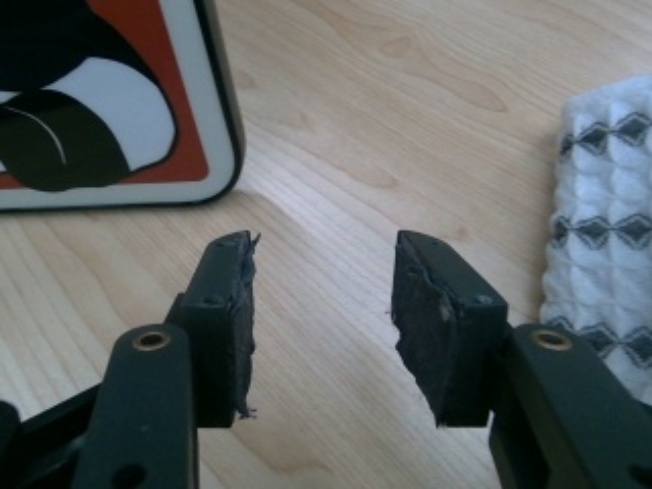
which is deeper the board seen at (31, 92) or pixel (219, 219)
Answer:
pixel (219, 219)
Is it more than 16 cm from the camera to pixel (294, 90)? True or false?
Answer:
true
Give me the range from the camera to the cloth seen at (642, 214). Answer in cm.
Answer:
around 14.2 cm
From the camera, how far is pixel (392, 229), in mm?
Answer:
around 175 mm
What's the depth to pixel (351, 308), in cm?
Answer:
around 16.4 cm
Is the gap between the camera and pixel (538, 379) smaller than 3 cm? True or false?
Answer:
false
